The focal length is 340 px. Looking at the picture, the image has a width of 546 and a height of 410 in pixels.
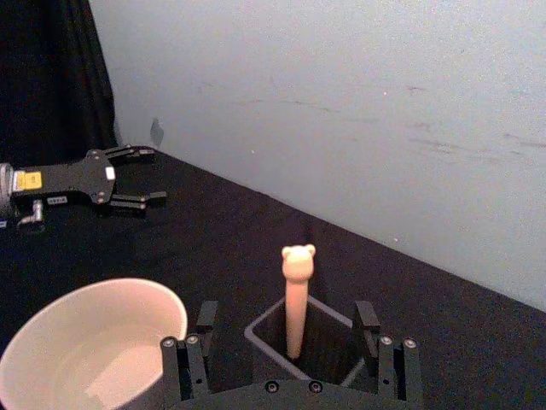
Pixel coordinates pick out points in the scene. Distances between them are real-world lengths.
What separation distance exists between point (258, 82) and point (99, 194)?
32.2 cm

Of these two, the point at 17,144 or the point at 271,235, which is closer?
the point at 271,235

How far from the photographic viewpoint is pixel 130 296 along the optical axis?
0.31 meters

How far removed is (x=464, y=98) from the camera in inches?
14.32

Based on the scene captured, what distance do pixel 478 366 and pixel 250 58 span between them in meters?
0.51

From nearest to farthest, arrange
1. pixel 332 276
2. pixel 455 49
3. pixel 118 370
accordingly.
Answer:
pixel 118 370 → pixel 455 49 → pixel 332 276

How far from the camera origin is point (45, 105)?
879 millimetres

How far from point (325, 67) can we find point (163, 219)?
0.35 m

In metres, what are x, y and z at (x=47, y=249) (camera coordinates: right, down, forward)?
(-0.325, 0.065, 0.485)

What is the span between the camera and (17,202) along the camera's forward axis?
13.41 inches

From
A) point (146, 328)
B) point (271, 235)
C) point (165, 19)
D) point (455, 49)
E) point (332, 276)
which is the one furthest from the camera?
point (165, 19)

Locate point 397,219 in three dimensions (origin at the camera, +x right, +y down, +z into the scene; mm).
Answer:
(179, 21, 473)

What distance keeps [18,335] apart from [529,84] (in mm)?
490

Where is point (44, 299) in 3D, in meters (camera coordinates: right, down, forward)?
(-0.268, 0.112, 0.395)

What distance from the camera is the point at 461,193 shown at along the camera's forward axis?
0.40m

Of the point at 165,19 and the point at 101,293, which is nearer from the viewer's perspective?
the point at 101,293

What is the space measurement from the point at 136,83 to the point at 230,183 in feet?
1.28

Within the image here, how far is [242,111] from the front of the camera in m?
0.61

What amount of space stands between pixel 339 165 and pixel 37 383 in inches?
16.75

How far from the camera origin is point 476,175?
15.08 inches

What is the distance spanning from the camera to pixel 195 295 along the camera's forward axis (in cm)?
40.6

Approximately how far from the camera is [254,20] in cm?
51.7

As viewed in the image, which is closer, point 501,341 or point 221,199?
point 501,341
